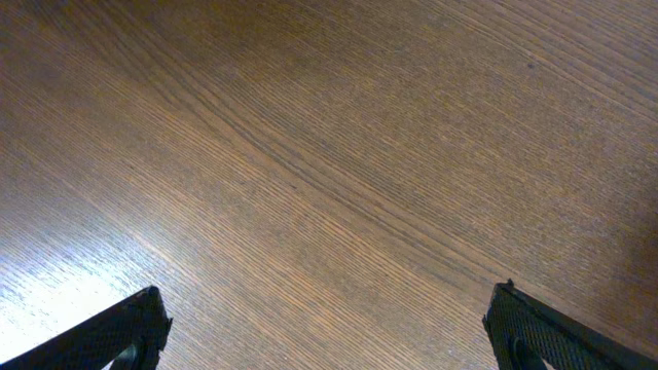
1. How far is the surface at [112, 325] from where the picture was taken? [millimetres] A rough figure will do. Format: JSON
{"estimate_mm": 72}
2. How far apart are the surface at [65, 308] and the surface at [74, 227] in real space, point to point? [millimetres] A rough figure will do. Format: JSON
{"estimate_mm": 62}
3. Find the distance between the surface at [637, 234] and the surface at [112, 325]. [millimetres] A rough figure will do. Format: JSON
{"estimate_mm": 295}
4. What distance is the surface at [74, 227] from the camera at? [millimetres] A rough figure will do. Format: JSON
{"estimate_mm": 263}
5. From this vantage point, how far off is the surface at [637, 234]? [millimetres] A rough figure will do. Format: JSON
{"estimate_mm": 221}
6. What depth would a depth sensor at the camera report for the surface at [65, 308]? [millimetres] A rough figure will do. Format: JSON
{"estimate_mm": 256}
7. Can you measure the surface at [207, 272] to the surface at [445, 149]? [millimetres] A rough figure will do. Format: JSON
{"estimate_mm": 198}
